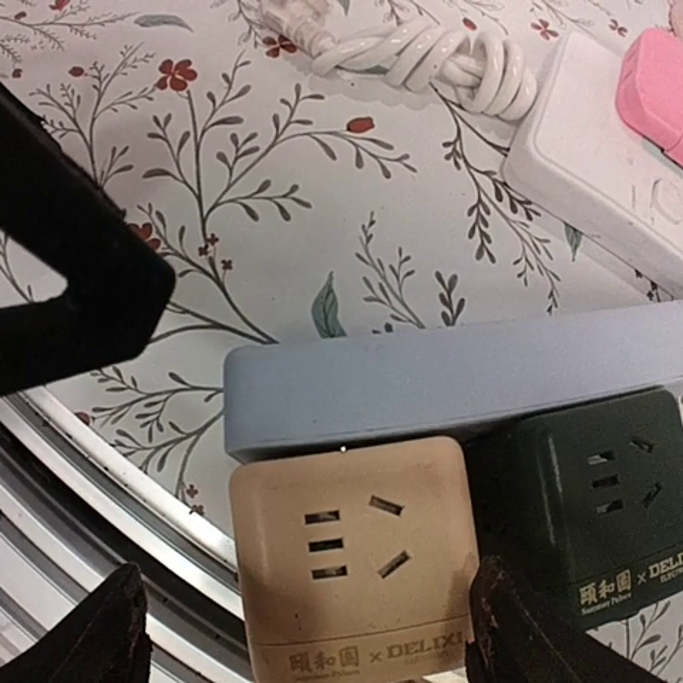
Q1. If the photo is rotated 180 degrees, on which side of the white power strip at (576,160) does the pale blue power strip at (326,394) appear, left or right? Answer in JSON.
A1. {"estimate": "right"}

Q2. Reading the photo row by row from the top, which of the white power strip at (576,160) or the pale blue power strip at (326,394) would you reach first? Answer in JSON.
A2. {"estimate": "the white power strip"}

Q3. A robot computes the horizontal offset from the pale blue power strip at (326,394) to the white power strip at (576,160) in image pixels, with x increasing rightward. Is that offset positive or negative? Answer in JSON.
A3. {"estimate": "positive"}

